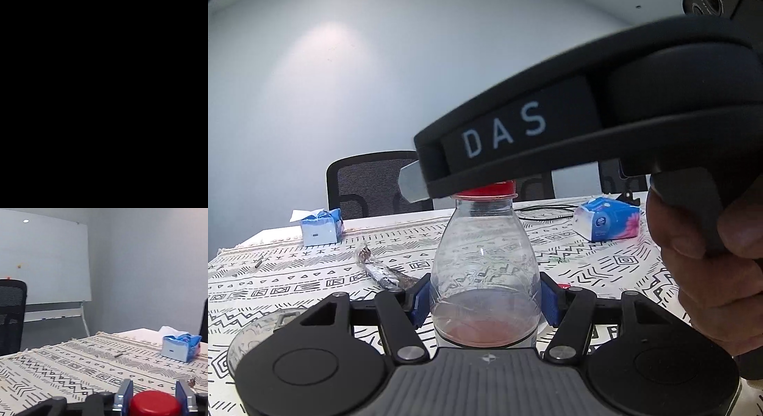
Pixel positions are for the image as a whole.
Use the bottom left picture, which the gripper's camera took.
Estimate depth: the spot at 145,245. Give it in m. 2.119 m
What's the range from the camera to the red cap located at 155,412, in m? 0.095 m
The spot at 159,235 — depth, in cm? 201.3 cm
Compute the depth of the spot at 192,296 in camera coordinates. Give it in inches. 69.9 in
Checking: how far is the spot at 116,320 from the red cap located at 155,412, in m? 2.292 m
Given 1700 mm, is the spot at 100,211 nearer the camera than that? no
